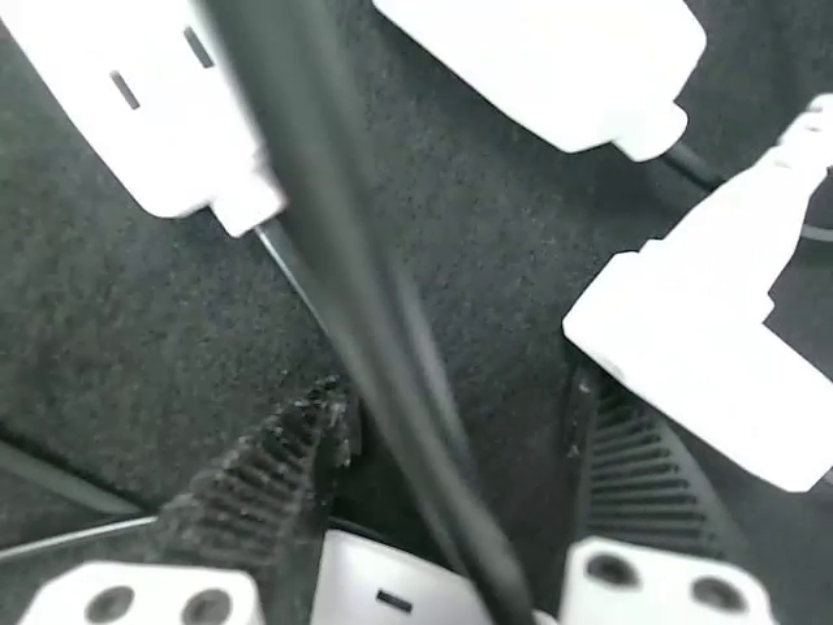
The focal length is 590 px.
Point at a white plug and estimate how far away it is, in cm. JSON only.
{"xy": [137, 72], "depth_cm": 8.4}
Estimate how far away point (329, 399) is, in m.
0.113
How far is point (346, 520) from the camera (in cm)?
12.7
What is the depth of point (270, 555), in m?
0.084
